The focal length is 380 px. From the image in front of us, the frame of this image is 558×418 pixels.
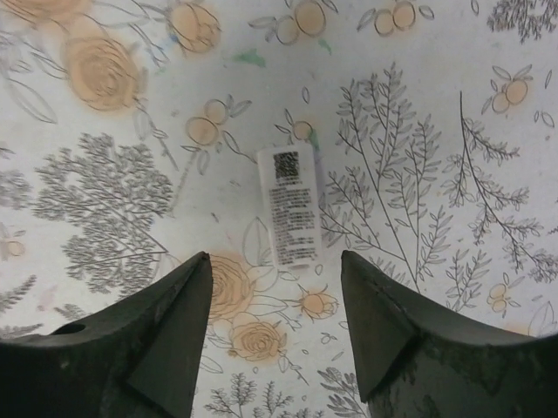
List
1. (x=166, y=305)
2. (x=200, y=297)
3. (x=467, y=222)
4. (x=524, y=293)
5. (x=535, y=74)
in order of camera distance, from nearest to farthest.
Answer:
1. (x=166, y=305)
2. (x=200, y=297)
3. (x=535, y=74)
4. (x=467, y=222)
5. (x=524, y=293)

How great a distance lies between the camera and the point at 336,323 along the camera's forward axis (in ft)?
0.66

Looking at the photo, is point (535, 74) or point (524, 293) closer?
point (535, 74)

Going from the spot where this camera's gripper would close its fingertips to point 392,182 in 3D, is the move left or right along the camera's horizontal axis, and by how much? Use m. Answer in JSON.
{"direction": "right", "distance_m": 0.053}

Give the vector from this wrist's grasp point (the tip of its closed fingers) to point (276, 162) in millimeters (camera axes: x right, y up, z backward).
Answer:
(0, 40, -15)

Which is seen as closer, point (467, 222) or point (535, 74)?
point (535, 74)

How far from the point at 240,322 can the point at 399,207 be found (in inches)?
3.91

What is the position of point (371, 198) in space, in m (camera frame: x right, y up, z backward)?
(0.043, 0.005, -0.175)

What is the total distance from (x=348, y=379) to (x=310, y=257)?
0.287 ft

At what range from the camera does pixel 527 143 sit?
0.562ft

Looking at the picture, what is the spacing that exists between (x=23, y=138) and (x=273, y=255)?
0.383ft

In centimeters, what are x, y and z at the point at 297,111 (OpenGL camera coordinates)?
(0.8, 4.0, -15.7)

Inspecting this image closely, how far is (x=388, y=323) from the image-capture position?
0.08m

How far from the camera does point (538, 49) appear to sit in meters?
0.15

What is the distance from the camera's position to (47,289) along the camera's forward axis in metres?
0.18

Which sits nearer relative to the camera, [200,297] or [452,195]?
[200,297]

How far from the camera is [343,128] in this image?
6.34 inches

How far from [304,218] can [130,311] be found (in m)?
0.10

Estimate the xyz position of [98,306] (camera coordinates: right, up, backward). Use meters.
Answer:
(-0.089, -0.048, -0.184)

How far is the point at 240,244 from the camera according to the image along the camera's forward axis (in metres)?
0.18

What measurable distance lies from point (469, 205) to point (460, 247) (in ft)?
0.07

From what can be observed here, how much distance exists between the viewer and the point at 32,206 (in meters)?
0.16

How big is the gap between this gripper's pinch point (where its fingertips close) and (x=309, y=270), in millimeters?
43

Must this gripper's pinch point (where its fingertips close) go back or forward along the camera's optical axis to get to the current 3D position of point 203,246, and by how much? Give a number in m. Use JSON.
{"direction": "forward", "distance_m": 0.027}

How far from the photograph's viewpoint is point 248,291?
0.618 feet

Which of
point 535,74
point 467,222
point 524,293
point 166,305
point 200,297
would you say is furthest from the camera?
point 524,293

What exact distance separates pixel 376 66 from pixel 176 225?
109 mm
